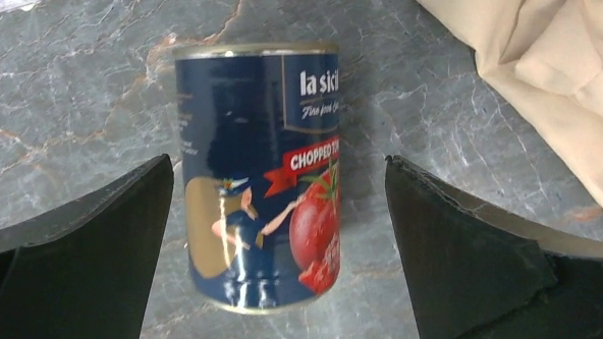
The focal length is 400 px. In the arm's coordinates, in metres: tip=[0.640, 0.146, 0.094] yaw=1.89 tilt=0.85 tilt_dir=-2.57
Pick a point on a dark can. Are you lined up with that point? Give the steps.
Dark can: pixel (258, 103)
Spot straight below the gripper: (279, 167)
Offset right in the picture ≈ -0.008 m
Offset up in the picture ≈ 0.025 m
Picture right, in the arm's axes = (cos(yaw), sin(yaw)) = (cos(1.89), sin(1.89)) = (-0.314, 0.949)
Picture up, in the arm's axes = (-sin(yaw), cos(yaw)) = (-0.949, -0.314)
Move = offset right * picture right + offset up * picture up = -0.008 * (-0.314, 0.949) + 0.025 * (-0.949, -0.314) = (-0.021, -0.015) m
Goal = tip + move = (0.640, 0.146) + (-0.021, -0.015) = (0.619, 0.131) m
Distance to move = sqrt((-0.021)^2 + (-0.015)^2) = 0.026 m
Lined up (within 0.02 m)? 0.026 >= 0.02, so no
